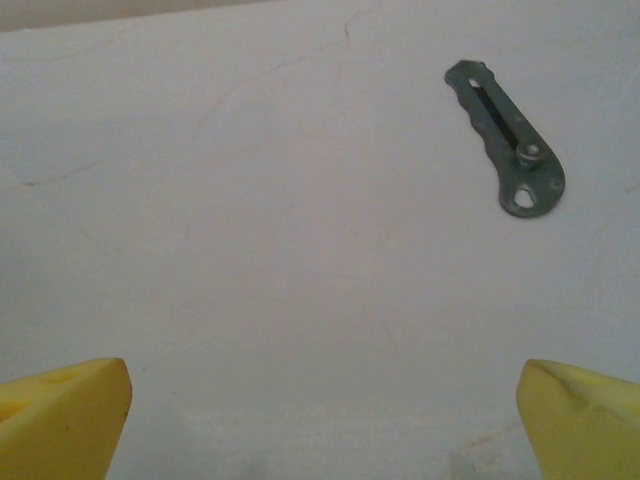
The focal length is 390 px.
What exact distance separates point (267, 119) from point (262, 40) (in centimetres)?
11.1

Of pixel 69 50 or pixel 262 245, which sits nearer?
pixel 262 245

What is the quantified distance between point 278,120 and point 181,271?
12.1cm

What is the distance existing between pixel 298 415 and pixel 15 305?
0.152 m

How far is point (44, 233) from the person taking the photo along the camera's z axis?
219 mm

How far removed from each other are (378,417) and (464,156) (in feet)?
0.482

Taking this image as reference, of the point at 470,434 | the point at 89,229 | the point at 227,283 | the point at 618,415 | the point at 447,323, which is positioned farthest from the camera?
the point at 89,229

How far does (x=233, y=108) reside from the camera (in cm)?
27.1

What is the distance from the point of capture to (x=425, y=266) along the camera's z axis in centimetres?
18.0

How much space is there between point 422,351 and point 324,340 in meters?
0.040

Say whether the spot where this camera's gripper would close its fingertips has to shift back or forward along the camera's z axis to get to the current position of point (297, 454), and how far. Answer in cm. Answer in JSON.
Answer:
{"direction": "forward", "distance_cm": 4.6}

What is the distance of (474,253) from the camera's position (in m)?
0.181

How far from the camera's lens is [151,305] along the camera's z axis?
183mm

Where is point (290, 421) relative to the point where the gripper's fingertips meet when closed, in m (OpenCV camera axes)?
(-0.012, 0.034, 0.052)

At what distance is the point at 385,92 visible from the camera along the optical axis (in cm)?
26.2

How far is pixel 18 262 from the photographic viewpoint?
0.683 feet

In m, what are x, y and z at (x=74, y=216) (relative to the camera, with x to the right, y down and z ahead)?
(-0.140, -0.013, 0.224)

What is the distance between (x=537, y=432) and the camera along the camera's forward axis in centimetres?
8.7

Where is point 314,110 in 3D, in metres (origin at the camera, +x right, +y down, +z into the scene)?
(-0.002, -0.085, 0.259)

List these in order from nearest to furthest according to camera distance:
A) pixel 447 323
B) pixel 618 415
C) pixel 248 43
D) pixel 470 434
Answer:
pixel 618 415
pixel 470 434
pixel 447 323
pixel 248 43

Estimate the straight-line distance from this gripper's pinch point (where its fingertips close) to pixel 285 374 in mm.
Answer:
68

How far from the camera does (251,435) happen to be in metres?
0.145

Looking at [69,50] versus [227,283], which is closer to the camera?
[227,283]

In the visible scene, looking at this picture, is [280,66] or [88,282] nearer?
[88,282]

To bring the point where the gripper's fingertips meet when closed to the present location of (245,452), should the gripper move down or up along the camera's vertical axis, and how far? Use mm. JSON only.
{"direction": "down", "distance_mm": 44}

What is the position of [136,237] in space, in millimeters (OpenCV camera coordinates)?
(-97, -1, 209)
